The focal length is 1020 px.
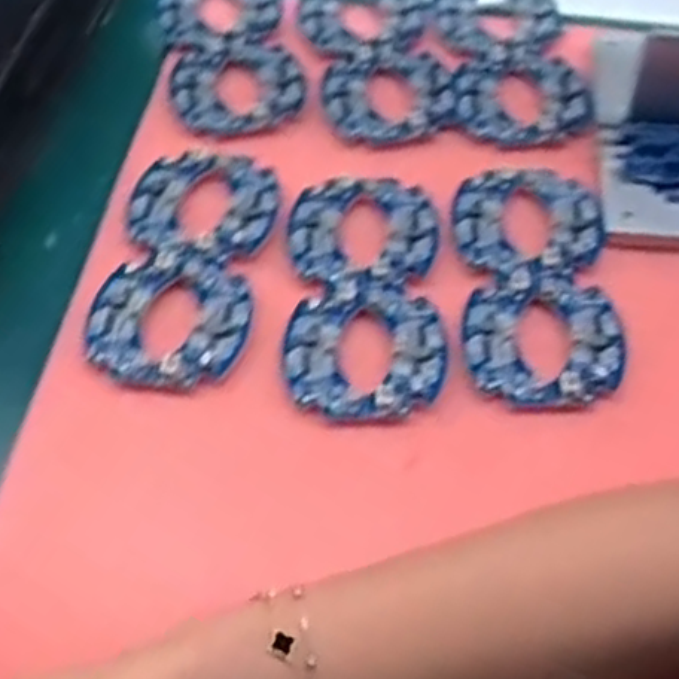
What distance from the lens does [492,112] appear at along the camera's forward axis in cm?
49.0

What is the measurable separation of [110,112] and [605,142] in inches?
9.89

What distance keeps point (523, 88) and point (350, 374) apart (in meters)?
0.19

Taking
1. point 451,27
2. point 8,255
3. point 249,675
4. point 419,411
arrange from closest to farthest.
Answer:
1. point 249,675
2. point 419,411
3. point 8,255
4. point 451,27

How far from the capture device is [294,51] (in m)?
0.52

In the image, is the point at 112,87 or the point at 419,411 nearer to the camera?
the point at 419,411

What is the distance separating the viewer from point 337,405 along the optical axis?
0.40m

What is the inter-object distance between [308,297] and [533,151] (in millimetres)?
135

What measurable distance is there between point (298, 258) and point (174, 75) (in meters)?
0.13

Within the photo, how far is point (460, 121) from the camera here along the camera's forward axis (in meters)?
0.49

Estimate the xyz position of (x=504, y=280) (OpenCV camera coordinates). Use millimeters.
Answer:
(70, -25, 428)

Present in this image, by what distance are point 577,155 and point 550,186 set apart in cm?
2.4

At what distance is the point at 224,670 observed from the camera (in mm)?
264

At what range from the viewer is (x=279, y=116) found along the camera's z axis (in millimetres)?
497

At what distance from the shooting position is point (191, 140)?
0.49 metres

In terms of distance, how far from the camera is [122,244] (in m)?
0.45

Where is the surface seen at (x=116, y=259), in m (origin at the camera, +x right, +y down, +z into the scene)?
(-0.096, -0.034, 0.447)

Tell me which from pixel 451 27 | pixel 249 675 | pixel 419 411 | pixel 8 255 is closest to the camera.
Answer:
pixel 249 675

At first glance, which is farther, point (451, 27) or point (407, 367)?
point (451, 27)

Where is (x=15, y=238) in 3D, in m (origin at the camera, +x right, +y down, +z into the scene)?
(-0.148, -0.046, 0.475)

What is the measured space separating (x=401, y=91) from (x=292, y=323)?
152 mm

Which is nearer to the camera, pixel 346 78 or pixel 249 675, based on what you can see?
pixel 249 675

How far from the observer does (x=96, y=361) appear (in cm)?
41.5
